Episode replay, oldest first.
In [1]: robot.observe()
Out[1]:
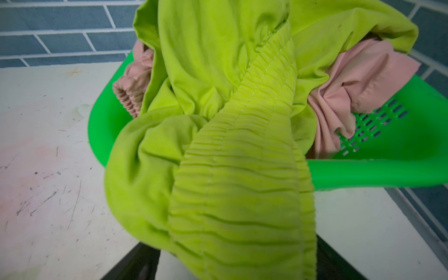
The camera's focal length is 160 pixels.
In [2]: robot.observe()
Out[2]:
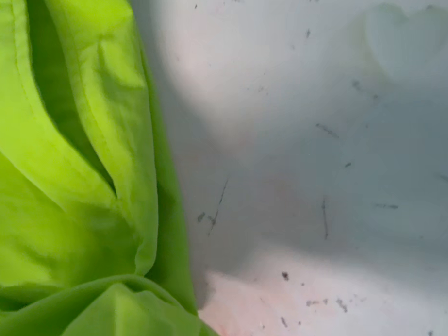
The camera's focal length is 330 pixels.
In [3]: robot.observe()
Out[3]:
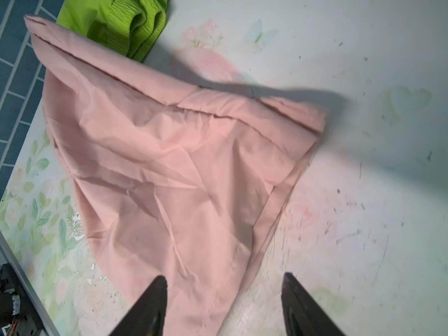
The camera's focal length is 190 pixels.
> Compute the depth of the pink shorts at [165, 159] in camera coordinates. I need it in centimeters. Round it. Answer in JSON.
{"answer_cm": 29}
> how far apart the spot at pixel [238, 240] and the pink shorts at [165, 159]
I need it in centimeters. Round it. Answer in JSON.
{"answer_cm": 16}
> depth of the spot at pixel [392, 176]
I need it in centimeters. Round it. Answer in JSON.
{"answer_cm": 20}
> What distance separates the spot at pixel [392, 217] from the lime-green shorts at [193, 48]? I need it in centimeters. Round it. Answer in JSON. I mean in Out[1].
{"answer_cm": 24}
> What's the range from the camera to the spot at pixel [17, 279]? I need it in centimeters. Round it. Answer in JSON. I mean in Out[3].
{"answer_cm": 41}
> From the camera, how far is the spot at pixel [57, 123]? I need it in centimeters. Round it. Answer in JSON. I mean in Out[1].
{"answer_cm": 24}
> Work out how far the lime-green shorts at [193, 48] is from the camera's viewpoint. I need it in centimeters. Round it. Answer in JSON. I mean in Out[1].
{"answer_cm": 11}
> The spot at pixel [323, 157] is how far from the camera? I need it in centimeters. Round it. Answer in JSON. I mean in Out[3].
{"answer_cm": 22}
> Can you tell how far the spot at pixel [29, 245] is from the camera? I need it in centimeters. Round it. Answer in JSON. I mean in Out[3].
{"answer_cm": 42}
